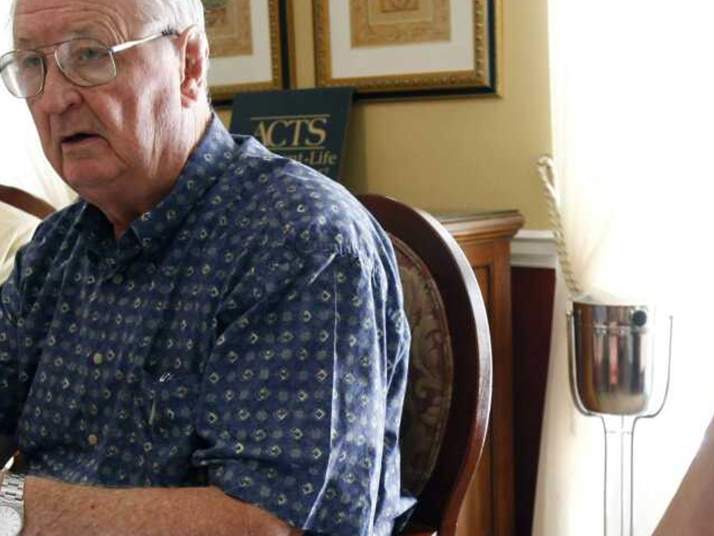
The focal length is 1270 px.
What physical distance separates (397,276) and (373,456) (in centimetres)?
24

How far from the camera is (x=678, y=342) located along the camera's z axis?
304cm

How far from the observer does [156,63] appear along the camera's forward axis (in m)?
1.62

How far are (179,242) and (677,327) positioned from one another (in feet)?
5.86

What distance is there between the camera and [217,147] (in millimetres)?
1615

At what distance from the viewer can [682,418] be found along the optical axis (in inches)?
121

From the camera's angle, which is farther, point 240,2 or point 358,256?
point 240,2

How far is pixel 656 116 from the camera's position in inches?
117

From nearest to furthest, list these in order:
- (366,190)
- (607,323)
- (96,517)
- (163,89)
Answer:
(96,517)
(163,89)
(607,323)
(366,190)

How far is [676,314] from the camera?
2.99m

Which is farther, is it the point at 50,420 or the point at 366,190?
the point at 366,190

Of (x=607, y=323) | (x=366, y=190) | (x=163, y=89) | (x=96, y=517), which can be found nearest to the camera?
(x=96, y=517)

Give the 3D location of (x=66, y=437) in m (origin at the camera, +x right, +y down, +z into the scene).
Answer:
(-0.36, 0.21, 1.62)

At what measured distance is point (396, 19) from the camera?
3.56 meters

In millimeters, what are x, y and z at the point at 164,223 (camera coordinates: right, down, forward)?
(-229, -51, 1552)

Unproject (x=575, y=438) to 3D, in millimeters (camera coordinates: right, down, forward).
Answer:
(556, 433, 3179)

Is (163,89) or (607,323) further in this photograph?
(607,323)

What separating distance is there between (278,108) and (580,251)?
1.14 meters

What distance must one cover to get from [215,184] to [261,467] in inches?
15.7

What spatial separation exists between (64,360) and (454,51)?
2.05m

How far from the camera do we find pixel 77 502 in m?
1.33

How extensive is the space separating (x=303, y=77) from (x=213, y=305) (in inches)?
96.8

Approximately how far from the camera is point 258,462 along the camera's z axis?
1.33m
